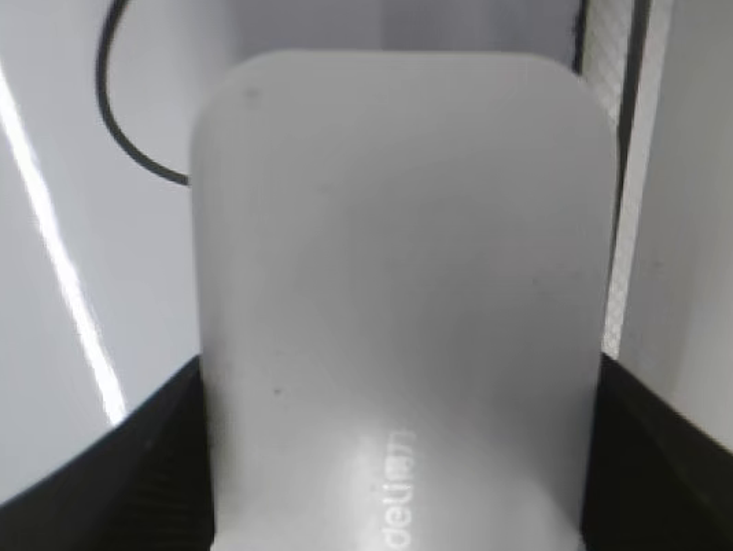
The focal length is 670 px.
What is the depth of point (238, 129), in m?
0.093
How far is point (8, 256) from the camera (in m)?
0.191
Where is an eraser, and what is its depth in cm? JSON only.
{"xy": [401, 296], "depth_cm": 9.9}
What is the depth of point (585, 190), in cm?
9.7
